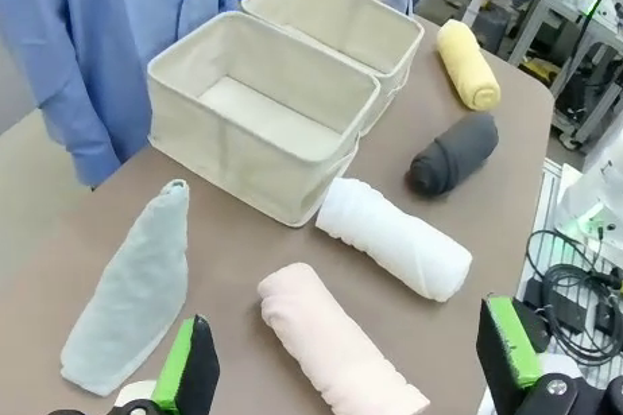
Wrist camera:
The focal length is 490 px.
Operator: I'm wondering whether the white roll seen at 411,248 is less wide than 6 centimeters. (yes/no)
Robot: no
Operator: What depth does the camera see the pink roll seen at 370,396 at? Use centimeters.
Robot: 48 centimeters
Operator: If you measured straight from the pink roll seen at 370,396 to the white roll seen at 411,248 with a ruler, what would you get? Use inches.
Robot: 8 inches
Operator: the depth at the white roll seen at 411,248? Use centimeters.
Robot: 61 centimeters
